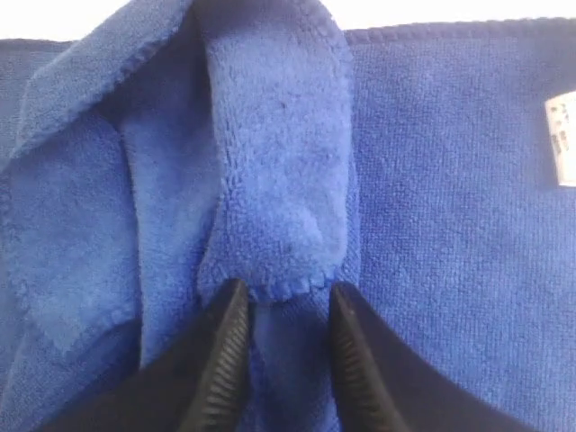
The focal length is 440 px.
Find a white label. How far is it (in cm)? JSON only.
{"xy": [562, 139], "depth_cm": 13.2}
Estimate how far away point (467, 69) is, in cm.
14.7
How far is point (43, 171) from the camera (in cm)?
15.4
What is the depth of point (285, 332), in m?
0.117
